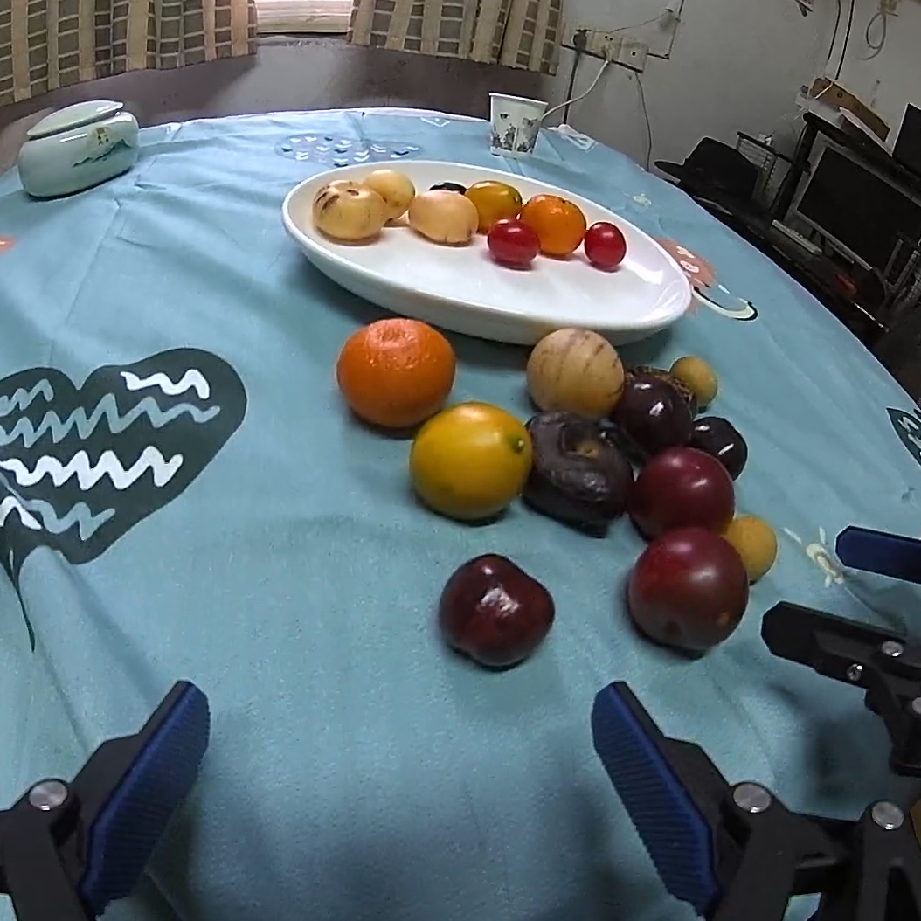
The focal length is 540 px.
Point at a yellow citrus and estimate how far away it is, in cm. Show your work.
Location: (469, 459)
Edges: (442, 515), (496, 407)
Apparent span = sqrt((496 - 442)^2 + (515 - 407)^2) = 121 px
Actual span ≈ 3.9 cm
Depth = focal length * actual span / apparent span = 540 * 3.9 / 121 = 17.4 cm
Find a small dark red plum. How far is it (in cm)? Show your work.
Location: (495, 610)
Edges: (448, 580), (537, 648)
Apparent span = sqrt((537 - 448)^2 + (648 - 580)^2) = 112 px
Actual span ≈ 3.2 cm
Depth = focal length * actual span / apparent span = 540 * 3.2 / 112 = 15.4 cm
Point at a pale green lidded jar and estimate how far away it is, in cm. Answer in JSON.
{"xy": [78, 148], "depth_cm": 34.7}
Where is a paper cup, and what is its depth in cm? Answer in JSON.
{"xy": [515, 122], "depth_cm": 48.9}
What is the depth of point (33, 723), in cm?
12.2
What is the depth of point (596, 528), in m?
0.187
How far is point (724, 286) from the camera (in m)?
0.363
